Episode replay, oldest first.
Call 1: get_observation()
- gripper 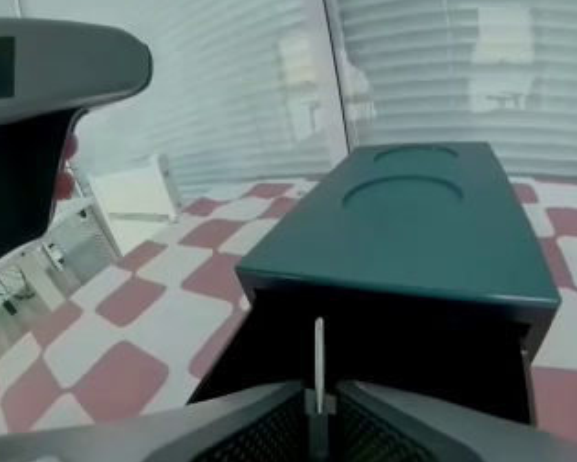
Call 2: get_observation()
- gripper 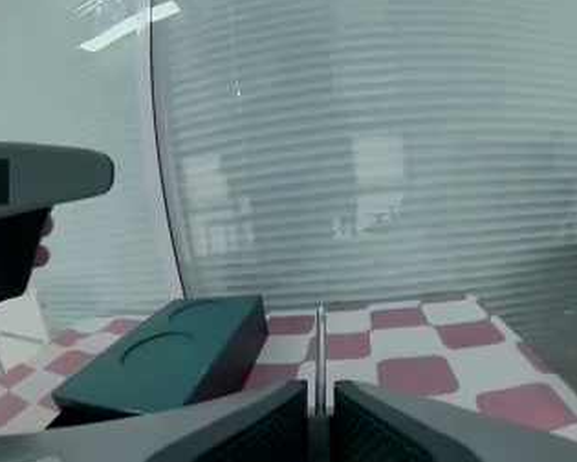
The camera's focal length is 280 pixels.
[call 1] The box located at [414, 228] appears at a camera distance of 132 mm.
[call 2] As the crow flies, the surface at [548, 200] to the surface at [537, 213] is 34 mm.
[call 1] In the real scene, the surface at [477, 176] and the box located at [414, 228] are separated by 88 mm, point to point.
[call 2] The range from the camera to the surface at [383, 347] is 313 mm.
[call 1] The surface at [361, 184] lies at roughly 199 mm from the camera.
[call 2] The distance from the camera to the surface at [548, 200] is 372 mm.
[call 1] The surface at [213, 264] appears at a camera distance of 282 mm.
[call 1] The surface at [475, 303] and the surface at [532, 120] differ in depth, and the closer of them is the surface at [475, 303].
